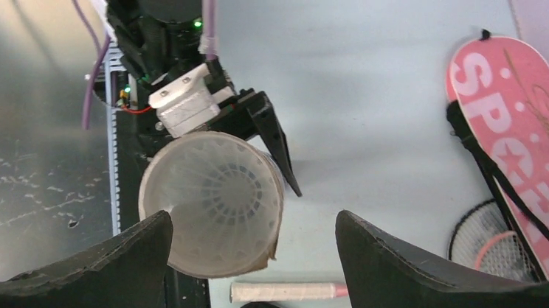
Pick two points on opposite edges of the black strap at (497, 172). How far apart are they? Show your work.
Actual size: about 27.8 cm
Edge pixels: (448, 106), (541, 232)
Apparent size = sqrt((541 - 448)^2 + (232 - 106)^2) = 157 px
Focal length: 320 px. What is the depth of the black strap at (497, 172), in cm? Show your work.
Depth = focal length * actual size / apparent size = 320 * 27.8 / 157 = 56.7 cm
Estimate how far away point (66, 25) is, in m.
0.538
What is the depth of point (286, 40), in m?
0.594
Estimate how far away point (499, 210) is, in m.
0.585
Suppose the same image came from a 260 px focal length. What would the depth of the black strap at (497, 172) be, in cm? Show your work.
Depth = focal length * actual size / apparent size = 260 * 27.8 / 157 = 46.0 cm
